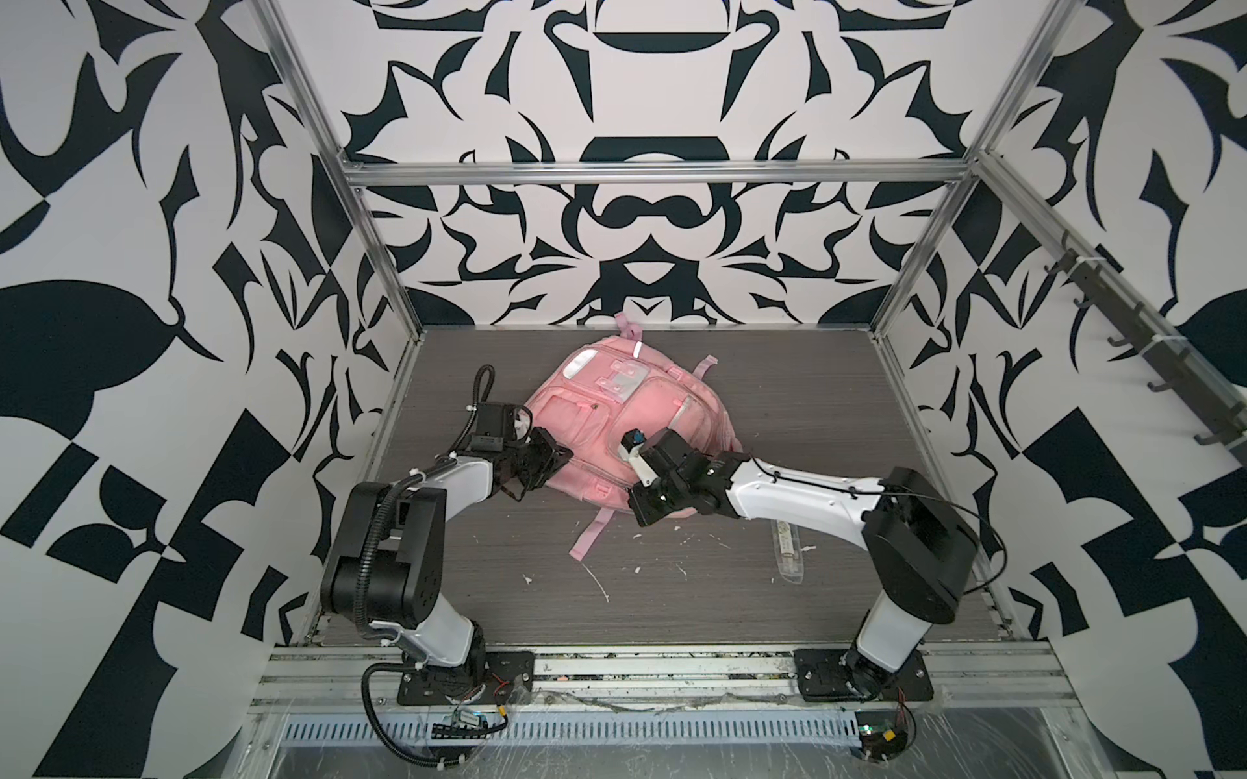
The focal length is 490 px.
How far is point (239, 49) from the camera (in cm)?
74.1
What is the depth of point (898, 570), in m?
0.472
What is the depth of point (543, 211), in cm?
104.2
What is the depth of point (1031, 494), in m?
0.765
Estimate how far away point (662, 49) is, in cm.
81.2
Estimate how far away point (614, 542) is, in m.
0.901
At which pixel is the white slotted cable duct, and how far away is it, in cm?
(412, 731), 71.3 cm
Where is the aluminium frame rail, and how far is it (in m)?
(304, 680), 0.766 m
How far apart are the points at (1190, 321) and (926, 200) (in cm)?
52.7
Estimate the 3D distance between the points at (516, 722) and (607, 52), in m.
1.052
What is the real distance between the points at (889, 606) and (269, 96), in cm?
113.6
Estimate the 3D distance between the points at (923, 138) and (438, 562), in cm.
107.3
